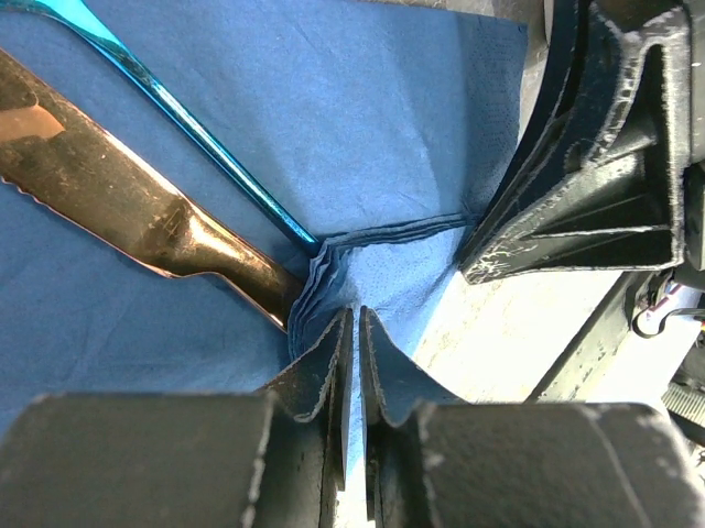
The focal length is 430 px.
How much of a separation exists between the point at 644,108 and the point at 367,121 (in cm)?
7.8

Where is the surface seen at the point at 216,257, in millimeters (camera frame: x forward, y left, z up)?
(118, 39, 2)

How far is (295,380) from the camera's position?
0.284 ft

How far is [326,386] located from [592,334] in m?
0.379

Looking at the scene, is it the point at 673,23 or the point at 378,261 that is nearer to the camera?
the point at 673,23

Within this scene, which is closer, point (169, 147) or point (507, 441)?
point (507, 441)

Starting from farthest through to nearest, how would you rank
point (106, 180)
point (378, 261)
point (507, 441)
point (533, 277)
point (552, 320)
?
point (552, 320)
point (533, 277)
point (378, 261)
point (106, 180)
point (507, 441)

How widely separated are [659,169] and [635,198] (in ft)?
0.063

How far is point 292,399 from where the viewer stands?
0.075 meters

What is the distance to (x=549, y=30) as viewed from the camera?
0.186 metres

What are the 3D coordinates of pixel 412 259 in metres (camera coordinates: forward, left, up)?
(0.167, -0.021, 0.002)

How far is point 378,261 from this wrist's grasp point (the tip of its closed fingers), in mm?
23

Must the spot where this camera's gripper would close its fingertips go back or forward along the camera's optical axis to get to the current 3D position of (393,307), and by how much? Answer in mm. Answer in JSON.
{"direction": "forward", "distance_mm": 21}

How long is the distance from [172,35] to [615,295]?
422 millimetres

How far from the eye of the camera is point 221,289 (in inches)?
4.90

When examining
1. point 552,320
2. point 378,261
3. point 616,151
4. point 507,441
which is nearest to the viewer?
point 507,441

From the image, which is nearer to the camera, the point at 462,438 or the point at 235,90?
the point at 462,438

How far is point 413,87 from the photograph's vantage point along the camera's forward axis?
147mm

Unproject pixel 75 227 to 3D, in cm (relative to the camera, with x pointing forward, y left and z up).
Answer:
(9.6, 6.4, 0.9)

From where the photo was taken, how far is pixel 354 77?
13.0 centimetres

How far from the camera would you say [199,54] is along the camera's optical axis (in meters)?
0.100

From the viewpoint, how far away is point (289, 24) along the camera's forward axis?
111 millimetres

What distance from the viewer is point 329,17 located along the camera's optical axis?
118mm

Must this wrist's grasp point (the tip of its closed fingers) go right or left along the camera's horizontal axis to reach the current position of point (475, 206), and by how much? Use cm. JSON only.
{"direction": "right", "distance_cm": 5.3}

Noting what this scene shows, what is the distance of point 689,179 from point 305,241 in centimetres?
11.5

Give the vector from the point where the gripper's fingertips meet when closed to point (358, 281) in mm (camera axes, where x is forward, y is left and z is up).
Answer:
(2, -2, 13)

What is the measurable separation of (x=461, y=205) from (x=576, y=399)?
13.08 inches
